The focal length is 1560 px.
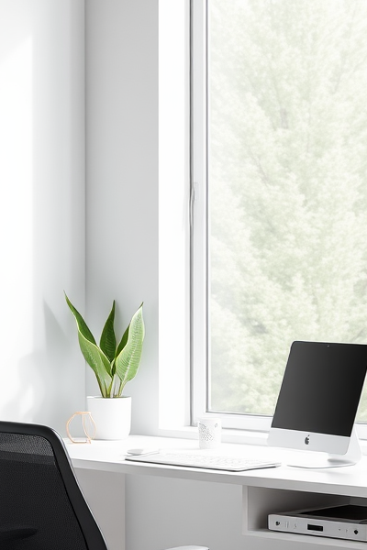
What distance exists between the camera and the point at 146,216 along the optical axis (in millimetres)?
4950

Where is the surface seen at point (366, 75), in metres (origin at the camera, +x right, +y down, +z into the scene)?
(0.53, -0.58, 4.61)

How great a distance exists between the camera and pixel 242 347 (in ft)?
16.1

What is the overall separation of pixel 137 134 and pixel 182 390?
32.6 inches

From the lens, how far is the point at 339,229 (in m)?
4.64

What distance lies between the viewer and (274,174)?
4.82m

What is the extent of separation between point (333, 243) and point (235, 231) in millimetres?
401

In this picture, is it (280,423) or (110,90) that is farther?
(110,90)

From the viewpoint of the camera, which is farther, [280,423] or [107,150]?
[107,150]

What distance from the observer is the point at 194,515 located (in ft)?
15.6

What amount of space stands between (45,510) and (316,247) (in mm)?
1633

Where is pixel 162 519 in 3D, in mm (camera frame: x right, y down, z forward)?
(-64, 763, 4837)

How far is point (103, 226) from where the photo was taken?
16.6 feet

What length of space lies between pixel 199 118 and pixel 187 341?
0.71 meters

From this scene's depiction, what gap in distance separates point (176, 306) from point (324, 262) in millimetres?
556

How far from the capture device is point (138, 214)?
497 centimetres

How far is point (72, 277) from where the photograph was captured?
5055 mm

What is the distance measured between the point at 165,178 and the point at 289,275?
522mm

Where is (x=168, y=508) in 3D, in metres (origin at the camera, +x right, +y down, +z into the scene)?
(-0.05, 0.73, 4.82)

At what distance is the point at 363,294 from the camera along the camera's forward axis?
15.0ft
